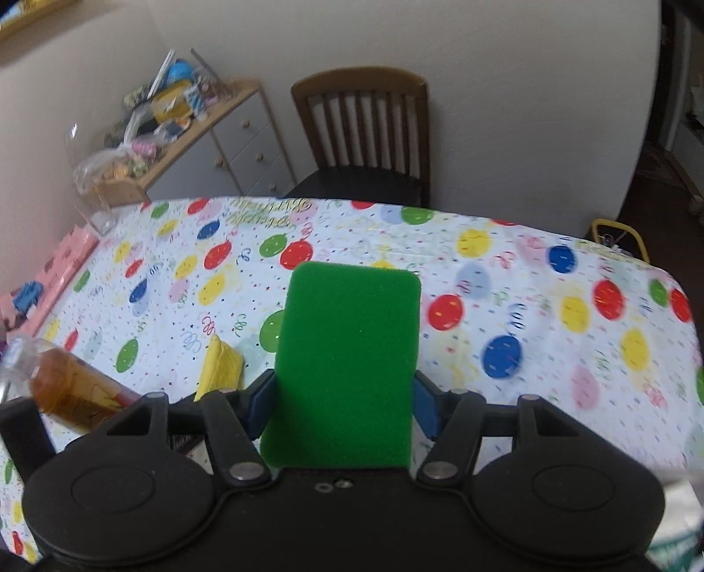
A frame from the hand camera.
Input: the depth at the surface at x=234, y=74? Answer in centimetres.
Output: 90.0 cm, roughly.
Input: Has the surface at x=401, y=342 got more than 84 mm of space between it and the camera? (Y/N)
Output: Y.
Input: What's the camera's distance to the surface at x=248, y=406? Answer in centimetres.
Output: About 9.9 cm.
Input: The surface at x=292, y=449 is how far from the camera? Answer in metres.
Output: It's about 0.122 m away.
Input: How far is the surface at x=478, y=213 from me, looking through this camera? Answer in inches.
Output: Maybe 44.2 in.
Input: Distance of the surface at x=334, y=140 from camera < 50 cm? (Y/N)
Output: N.
